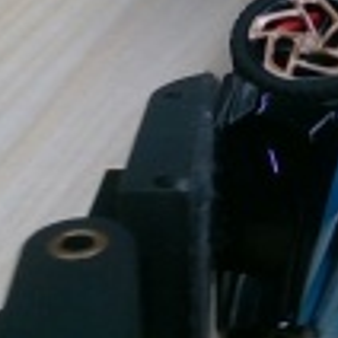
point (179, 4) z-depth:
7.5 in
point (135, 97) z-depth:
6.8 in
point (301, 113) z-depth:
3.2 in
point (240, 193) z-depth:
3.5 in
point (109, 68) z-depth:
7.1 in
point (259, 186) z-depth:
3.4 in
